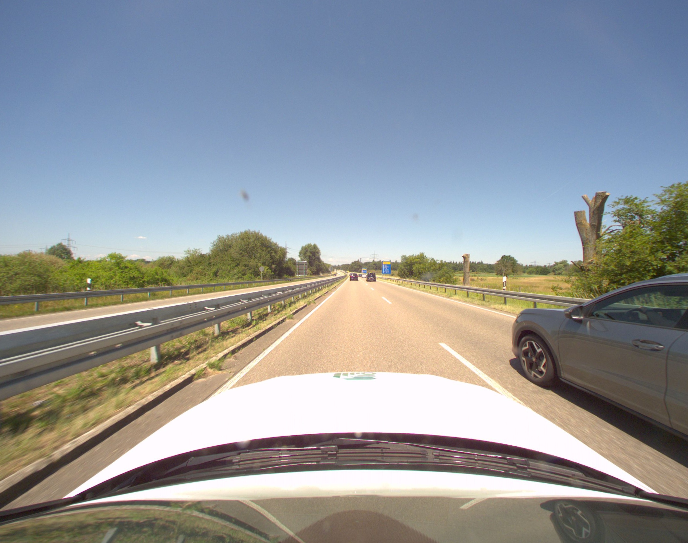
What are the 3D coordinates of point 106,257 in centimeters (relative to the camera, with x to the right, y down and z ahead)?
(-1774, -100, 2020)

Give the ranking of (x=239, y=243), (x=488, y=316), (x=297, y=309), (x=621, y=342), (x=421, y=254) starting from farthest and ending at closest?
(x=421, y=254) → (x=239, y=243) → (x=297, y=309) → (x=488, y=316) → (x=621, y=342)

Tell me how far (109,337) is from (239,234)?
56.7 metres

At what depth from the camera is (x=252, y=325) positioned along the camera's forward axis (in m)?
7.74

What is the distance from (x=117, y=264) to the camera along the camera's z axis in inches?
833

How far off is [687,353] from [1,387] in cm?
551

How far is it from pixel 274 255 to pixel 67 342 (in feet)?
176

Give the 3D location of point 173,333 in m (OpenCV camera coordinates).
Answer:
(-2.87, 1.03, 4.50)

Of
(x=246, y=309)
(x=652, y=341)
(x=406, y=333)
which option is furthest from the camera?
(x=246, y=309)

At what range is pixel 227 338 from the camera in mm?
5972

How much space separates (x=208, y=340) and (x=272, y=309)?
5176mm

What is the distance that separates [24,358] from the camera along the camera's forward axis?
8.17ft

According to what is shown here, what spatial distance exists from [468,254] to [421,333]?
27.4 metres

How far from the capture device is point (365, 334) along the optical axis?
6.65 meters

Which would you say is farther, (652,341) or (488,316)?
(488,316)

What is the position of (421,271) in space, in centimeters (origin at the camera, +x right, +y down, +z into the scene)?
(1317, -4, 4437)

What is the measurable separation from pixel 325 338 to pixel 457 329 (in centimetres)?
358

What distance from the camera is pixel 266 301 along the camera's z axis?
30.6ft

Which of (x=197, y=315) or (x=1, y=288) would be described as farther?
(x=1, y=288)

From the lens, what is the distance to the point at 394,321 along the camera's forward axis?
27.4 ft

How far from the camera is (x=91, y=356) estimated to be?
10.3 ft

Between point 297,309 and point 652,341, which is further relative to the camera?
point 297,309

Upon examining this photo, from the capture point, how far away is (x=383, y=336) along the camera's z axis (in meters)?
6.38
